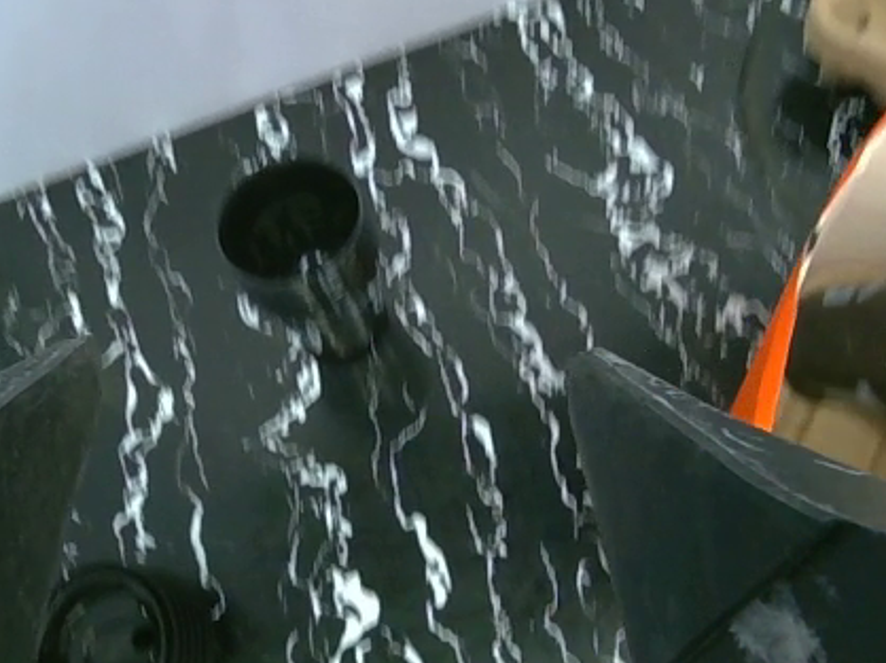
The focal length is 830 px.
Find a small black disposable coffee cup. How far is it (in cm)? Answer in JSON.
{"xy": [293, 227], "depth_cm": 54.6}
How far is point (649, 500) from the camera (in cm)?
11.0
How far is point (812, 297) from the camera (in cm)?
45.9
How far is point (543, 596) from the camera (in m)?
0.480
